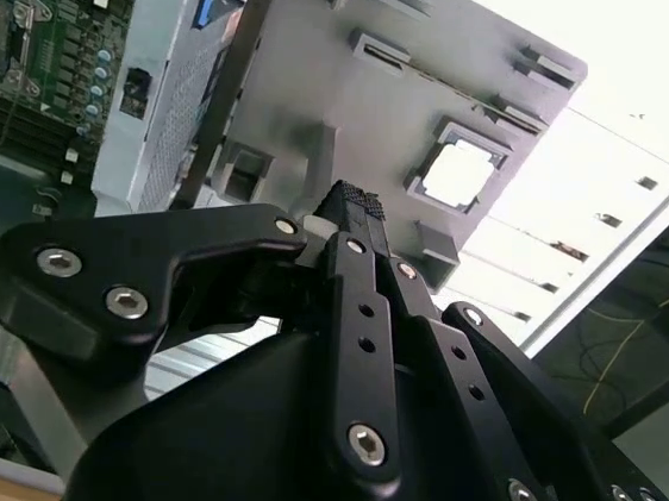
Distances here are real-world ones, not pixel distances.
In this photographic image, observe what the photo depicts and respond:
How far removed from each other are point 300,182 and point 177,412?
0.324 meters

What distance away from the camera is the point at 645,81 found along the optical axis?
339 mm

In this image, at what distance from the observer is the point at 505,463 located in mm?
74

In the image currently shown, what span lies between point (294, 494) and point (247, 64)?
31.0 cm

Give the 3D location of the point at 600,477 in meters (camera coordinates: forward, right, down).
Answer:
(0.088, 0.048, 0.041)

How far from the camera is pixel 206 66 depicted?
25.7cm

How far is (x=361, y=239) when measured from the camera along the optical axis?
5.08 inches

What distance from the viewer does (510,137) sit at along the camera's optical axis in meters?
0.354

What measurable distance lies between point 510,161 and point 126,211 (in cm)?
27.8

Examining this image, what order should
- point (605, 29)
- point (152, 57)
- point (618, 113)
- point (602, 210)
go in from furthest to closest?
point (602, 210), point (618, 113), point (605, 29), point (152, 57)

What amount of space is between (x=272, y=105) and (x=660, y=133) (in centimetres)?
29.6

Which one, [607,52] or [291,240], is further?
[607,52]

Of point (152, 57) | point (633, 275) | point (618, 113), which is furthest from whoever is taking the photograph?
point (633, 275)

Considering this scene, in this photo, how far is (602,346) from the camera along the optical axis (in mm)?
1589

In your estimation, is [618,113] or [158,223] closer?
[158,223]

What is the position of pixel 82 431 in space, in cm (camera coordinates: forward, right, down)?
(6.3, -3.4, 2.4)

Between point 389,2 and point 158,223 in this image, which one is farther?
point 389,2

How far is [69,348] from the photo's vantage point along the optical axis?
0.221ft

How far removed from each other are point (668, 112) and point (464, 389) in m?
0.370

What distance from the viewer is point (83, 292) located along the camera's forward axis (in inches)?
2.75

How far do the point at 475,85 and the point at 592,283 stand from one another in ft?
0.747

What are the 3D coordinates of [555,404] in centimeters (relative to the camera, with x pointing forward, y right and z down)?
(10.3, 4.7, 3.3)

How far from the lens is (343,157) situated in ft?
1.201
